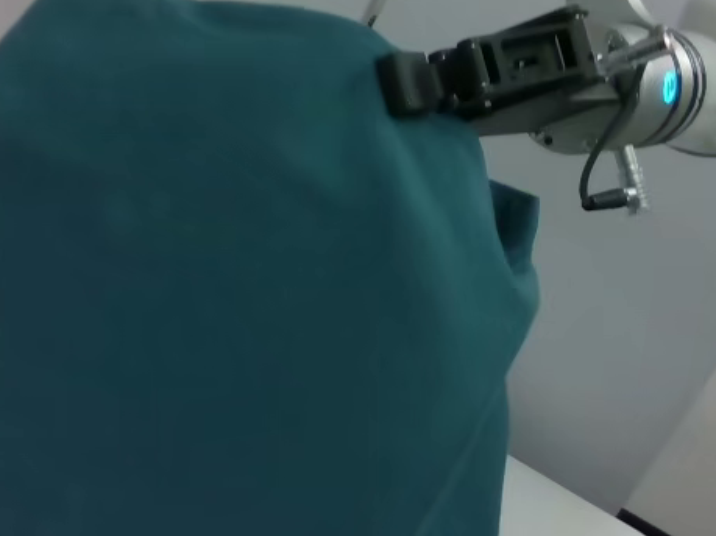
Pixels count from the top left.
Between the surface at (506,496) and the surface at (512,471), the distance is 54 millimetres.
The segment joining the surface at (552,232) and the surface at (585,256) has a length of 32 millimetres.
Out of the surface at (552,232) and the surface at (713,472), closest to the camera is the surface at (552,232).
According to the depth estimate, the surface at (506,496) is 700 millimetres from the camera.
